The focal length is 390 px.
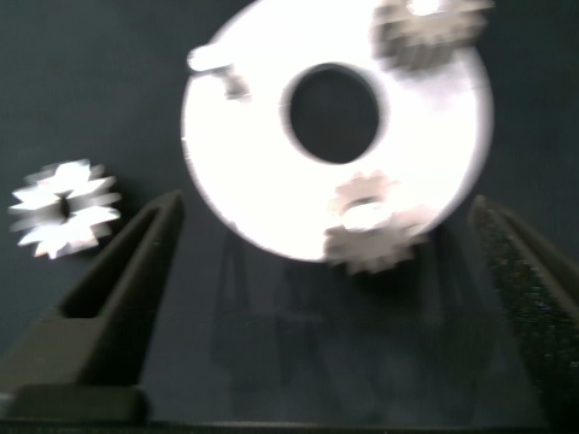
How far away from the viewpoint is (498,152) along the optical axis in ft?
0.598

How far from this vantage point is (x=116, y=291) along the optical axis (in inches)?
3.32

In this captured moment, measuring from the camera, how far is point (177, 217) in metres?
0.118

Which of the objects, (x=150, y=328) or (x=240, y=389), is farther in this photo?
(x=240, y=389)

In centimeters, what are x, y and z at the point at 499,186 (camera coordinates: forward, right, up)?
(18.1, 9.8, 1.4)

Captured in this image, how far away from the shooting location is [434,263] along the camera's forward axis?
18.0cm

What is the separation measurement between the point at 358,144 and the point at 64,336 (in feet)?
0.481

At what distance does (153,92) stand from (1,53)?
8.7 centimetres

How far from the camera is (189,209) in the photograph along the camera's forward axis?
191mm

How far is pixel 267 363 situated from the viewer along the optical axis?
18.1 cm

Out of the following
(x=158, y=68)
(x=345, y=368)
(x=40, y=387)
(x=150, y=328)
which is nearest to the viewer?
(x=40, y=387)

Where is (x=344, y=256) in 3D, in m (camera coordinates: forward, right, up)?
(0.153, 0.021, -0.015)

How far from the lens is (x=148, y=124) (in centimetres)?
19.6

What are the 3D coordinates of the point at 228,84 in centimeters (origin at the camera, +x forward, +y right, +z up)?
(17.7, -2.7, 6.0)

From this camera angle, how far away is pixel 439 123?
176 millimetres

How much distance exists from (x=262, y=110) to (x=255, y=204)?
0.146 feet

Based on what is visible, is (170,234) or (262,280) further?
(262,280)

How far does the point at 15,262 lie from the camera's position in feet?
0.636

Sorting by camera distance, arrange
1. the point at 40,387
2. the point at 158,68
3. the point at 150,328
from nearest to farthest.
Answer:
the point at 40,387, the point at 150,328, the point at 158,68

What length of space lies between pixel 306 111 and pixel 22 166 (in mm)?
147

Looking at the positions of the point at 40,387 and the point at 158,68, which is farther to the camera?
the point at 158,68

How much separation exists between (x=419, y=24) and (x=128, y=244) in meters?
0.136

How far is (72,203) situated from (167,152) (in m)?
0.048
